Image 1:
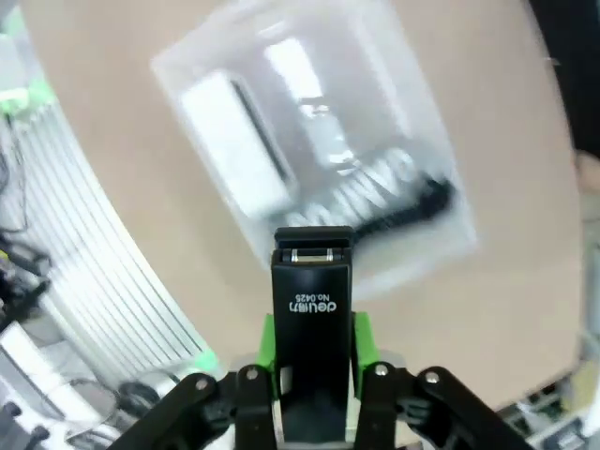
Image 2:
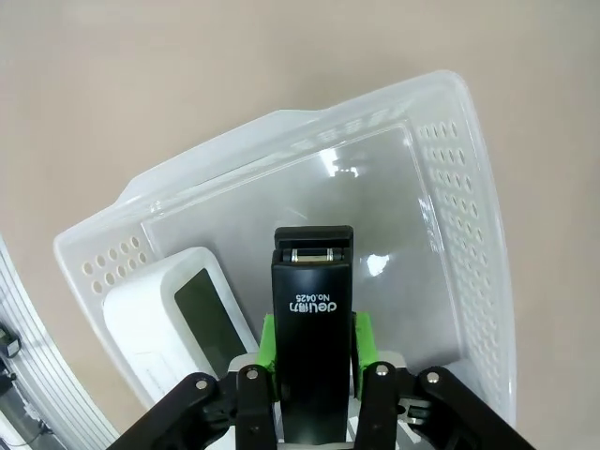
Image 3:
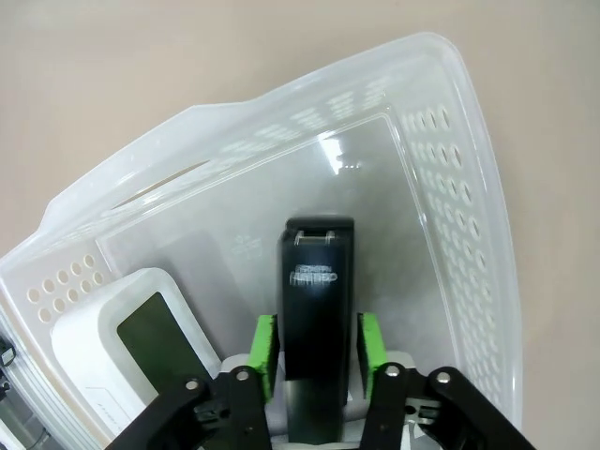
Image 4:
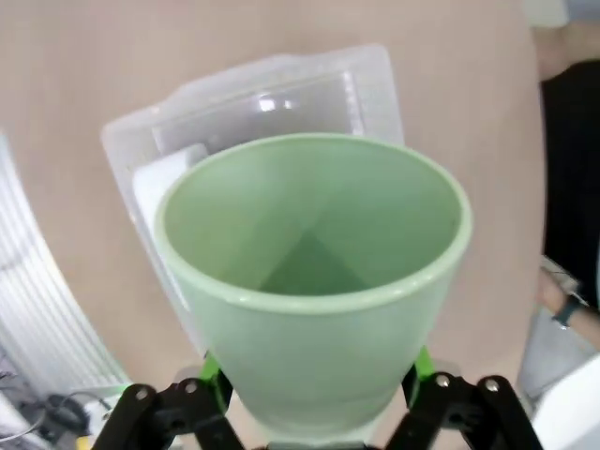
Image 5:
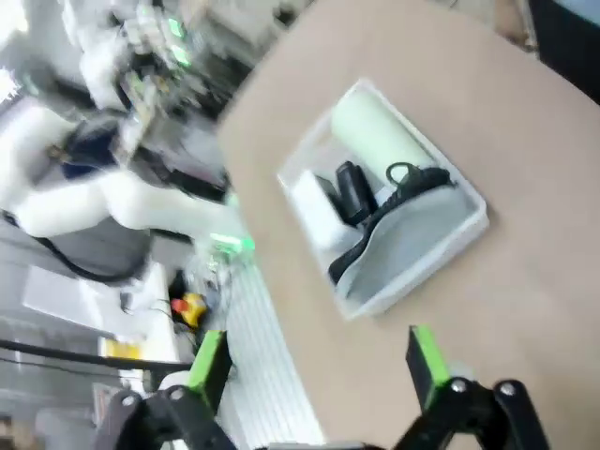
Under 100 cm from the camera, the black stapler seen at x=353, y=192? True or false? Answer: true
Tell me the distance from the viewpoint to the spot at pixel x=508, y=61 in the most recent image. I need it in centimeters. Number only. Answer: 37.7
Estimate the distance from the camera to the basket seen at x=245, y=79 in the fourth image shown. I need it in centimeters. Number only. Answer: 21.1
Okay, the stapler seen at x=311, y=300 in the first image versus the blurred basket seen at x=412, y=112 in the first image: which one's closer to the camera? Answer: stapler
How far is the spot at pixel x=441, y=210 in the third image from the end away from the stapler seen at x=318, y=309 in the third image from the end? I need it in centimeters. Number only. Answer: 6.7
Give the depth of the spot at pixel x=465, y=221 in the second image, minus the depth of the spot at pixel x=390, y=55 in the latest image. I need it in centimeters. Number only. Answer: -38.7
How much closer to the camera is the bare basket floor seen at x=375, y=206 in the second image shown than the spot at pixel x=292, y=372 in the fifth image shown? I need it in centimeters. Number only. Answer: 52.4
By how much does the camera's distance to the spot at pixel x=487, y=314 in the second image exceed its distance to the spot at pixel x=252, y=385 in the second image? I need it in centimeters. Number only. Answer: 4.9
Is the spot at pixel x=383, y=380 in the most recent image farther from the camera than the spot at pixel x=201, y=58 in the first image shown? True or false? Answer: true
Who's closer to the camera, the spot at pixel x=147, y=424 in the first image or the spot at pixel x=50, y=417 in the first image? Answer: spot at pixel x=147, y=424 in the first image
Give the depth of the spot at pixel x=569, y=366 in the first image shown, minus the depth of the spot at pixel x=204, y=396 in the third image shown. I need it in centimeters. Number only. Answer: 37.9
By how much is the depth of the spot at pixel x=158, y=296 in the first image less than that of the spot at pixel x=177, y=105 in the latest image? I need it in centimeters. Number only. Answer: 141.3
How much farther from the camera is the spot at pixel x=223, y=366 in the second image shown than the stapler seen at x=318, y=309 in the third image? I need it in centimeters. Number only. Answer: 5.4
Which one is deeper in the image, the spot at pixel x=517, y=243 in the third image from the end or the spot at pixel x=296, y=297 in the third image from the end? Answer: spot at pixel x=517, y=243 in the third image from the end
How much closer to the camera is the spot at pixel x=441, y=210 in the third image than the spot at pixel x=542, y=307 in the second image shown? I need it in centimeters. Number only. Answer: 7.0
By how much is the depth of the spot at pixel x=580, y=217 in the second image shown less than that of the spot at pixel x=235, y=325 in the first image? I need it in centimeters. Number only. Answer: 27.4
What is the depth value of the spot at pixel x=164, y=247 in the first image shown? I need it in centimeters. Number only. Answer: 41.8
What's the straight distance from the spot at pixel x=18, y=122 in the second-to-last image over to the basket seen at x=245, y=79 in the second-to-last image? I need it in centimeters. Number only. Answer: 28.1
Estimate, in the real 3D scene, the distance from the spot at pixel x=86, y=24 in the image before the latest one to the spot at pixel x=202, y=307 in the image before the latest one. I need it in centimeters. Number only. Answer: 33.4
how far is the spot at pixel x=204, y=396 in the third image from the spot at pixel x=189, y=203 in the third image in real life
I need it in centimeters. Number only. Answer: 10.5
